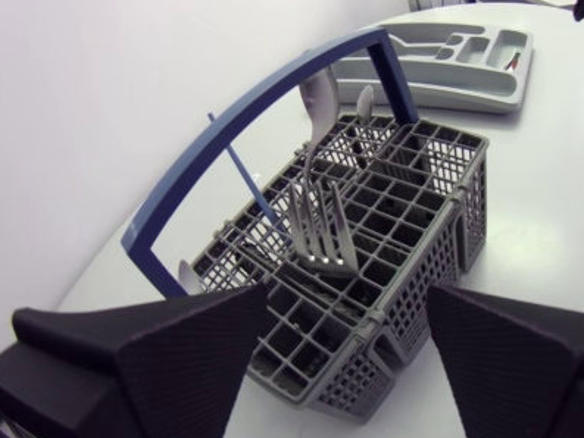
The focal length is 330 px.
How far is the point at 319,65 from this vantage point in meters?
0.173

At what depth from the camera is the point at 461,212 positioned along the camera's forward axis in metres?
0.203

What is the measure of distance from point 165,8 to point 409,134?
632 mm

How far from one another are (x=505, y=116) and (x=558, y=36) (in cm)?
36.4

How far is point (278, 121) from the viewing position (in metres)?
0.622

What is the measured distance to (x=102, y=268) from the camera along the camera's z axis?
22.31 inches

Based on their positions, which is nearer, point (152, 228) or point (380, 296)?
point (152, 228)

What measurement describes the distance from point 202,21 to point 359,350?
0.747 m

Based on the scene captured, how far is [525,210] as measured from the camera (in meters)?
0.277

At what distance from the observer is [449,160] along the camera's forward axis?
0.687ft

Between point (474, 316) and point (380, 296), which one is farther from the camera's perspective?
point (380, 296)

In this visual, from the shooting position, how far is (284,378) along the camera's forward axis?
0.162 metres

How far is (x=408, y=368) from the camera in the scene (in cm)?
24.1

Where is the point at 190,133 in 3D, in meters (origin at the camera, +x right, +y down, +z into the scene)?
(-0.235, -0.190, 0.716)

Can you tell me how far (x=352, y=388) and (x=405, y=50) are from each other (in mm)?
637

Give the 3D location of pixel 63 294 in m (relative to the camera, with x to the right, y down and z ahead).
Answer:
(-0.494, 0.163, 0.579)

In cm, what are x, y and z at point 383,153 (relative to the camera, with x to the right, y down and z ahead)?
(6.8, -5.0, 24.2)

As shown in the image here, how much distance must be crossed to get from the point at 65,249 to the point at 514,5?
1.253m

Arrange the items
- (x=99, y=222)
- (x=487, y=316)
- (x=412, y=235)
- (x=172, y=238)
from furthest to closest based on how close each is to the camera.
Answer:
(x=99, y=222)
(x=172, y=238)
(x=412, y=235)
(x=487, y=316)

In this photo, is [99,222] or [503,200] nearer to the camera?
[503,200]

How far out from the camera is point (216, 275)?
0.783 ft

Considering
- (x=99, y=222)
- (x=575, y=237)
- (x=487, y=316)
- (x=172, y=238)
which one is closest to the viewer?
(x=487, y=316)

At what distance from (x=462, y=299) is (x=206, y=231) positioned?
17.47 inches
